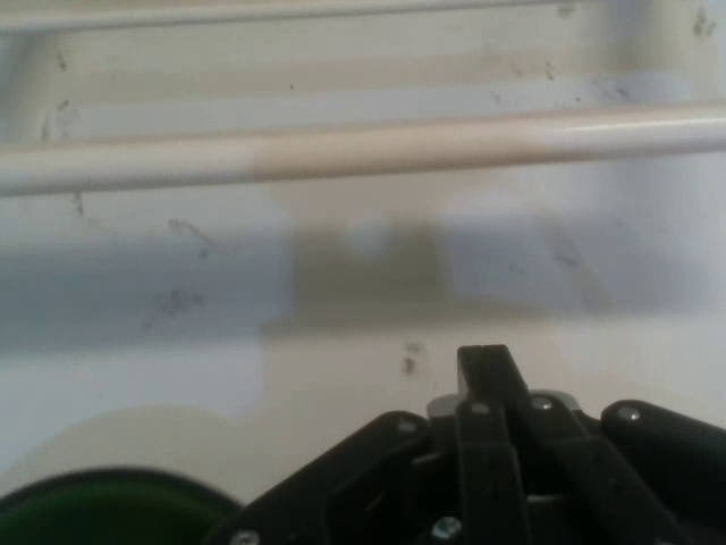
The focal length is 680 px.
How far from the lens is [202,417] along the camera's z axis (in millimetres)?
298

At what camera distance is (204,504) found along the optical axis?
224mm

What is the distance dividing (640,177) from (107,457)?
0.284 metres

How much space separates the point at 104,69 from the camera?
0.398m

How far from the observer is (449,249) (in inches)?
13.14

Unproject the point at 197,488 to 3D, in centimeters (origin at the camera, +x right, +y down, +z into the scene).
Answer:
(-5.5, 7.2, 22.8)

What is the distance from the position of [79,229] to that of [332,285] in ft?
0.434

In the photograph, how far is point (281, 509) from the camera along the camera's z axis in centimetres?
10.7

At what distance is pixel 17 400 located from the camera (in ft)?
1.001

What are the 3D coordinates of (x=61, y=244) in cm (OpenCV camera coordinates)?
(-15.0, -1.3, 34.3)

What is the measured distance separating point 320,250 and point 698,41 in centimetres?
24.7

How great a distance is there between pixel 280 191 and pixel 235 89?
7.5 cm

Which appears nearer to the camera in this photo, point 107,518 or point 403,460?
point 403,460

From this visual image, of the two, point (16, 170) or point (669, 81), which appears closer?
point (16, 170)

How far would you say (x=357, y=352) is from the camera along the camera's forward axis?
1.016ft

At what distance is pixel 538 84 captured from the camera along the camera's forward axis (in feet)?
1.243

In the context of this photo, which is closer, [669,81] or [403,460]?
[403,460]

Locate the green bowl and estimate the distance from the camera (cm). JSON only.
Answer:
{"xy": [102, 504], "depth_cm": 22.3}
